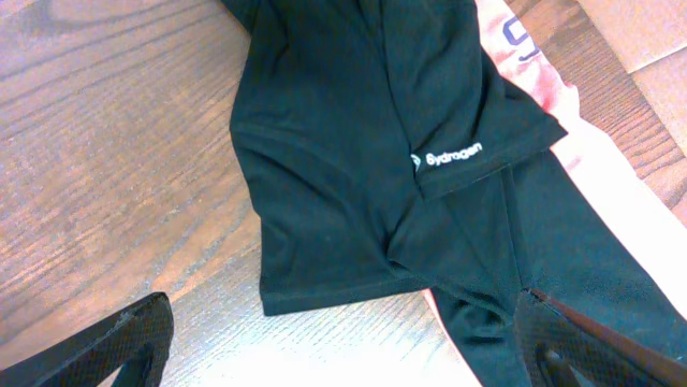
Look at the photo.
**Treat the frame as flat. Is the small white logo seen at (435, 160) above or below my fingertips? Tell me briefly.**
In the frame, the small white logo seen at (435, 160) is above the fingertips.

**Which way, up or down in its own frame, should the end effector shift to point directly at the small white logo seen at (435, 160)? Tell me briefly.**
It's down in the gripper's frame.

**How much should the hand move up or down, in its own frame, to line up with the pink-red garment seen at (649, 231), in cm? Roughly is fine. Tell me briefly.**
Go 10 centimetres down.

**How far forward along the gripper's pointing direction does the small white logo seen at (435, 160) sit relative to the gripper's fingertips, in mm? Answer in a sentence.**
Ignoring sideways offset, the small white logo seen at (435, 160) is ahead of the fingertips along the tool axis by 215 millimetres.

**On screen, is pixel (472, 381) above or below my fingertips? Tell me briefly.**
In the frame, pixel (472, 381) is below the fingertips.

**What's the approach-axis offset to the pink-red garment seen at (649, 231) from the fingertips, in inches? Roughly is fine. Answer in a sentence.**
Counting only the direction the gripper points, the pink-red garment seen at (649, 231) is ahead of the jaw tips by 9 inches.

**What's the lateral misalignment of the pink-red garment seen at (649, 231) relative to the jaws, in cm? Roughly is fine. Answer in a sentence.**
To be in line with the pink-red garment seen at (649, 231), the fingertips should slide 30 centimetres to the right.

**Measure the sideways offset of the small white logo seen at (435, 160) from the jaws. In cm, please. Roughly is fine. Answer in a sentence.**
The arm's lateral step to align the jaws with the small white logo seen at (435, 160) is 8 centimetres to the right.

